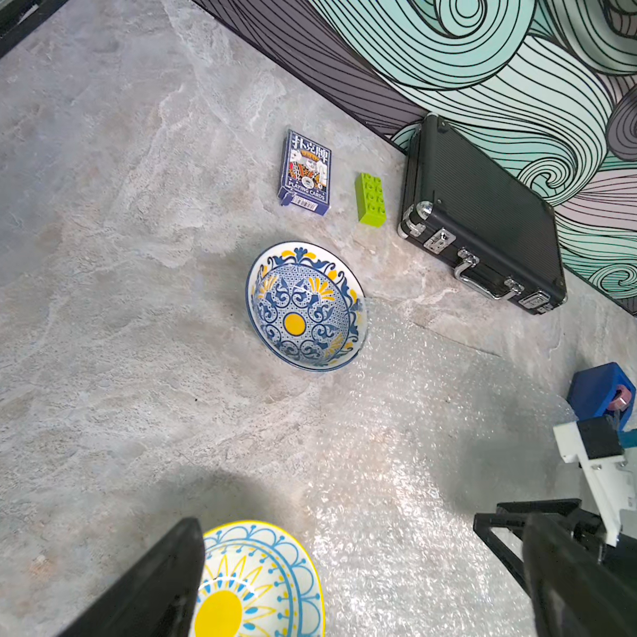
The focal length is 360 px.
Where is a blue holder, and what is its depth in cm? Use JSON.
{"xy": [594, 383], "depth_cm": 55.6}
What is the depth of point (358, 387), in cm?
37.7
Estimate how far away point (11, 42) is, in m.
0.33
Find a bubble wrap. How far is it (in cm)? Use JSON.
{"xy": [439, 445], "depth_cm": 40.3}
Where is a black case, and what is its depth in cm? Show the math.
Pixel: (474, 217)
Edges: (406, 165), (565, 293)
Span in the image = sqrt((565 - 406)^2 + (293 - 165)^2) = 204 px
True span ≈ 30.5 cm
Distance from the camera = focal length * true span / span in the image = 360 * 30.5 / 204 = 53.8 cm
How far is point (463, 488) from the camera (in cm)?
40.0
